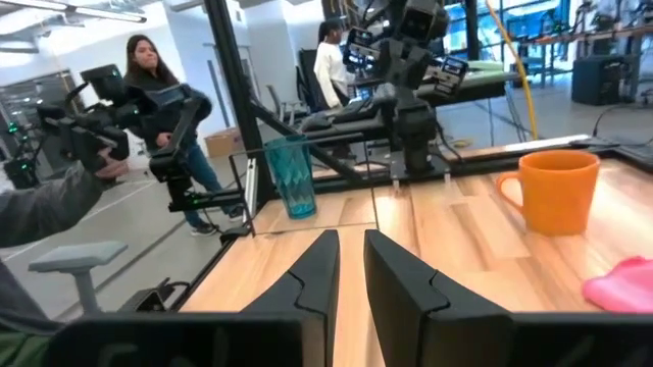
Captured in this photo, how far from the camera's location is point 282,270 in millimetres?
494

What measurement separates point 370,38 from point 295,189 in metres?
0.298

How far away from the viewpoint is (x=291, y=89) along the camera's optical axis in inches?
209.85

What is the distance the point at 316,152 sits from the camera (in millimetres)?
750

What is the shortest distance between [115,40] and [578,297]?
226.80 inches

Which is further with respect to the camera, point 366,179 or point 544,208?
point 366,179

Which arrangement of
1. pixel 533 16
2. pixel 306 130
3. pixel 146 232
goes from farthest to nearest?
pixel 533 16
pixel 146 232
pixel 306 130

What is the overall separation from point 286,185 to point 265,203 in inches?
6.44

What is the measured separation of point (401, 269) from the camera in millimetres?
77

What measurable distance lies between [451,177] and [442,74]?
0.265 m

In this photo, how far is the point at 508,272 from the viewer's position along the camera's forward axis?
15.39 inches

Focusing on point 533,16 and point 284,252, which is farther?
point 533,16

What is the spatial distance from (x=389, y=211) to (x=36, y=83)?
18.927ft

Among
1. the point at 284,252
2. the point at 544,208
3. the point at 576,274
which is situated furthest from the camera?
the point at 284,252

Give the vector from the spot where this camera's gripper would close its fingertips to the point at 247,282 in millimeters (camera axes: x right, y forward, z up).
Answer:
(-122, 373, -124)

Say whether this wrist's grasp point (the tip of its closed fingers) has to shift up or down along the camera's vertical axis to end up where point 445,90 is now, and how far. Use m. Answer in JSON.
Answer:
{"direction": "up", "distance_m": 0.166}

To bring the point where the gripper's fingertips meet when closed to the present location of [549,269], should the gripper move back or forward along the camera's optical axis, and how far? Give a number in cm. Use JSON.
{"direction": "forward", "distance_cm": 27.2}

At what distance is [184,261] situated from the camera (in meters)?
2.447

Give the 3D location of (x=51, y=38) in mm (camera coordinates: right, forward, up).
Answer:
(-3646, 4392, 1977)

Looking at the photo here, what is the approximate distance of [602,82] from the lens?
3865 millimetres

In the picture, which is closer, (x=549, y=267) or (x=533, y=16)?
(x=549, y=267)

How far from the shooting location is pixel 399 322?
74 millimetres

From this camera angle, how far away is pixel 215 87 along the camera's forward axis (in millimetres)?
5327

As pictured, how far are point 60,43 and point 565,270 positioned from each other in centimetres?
594.2

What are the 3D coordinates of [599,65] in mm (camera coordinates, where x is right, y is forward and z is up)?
(3220, 3818, 1399)

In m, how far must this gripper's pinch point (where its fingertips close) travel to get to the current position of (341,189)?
0.659

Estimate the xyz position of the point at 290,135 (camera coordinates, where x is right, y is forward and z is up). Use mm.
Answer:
(-74, 737, 112)
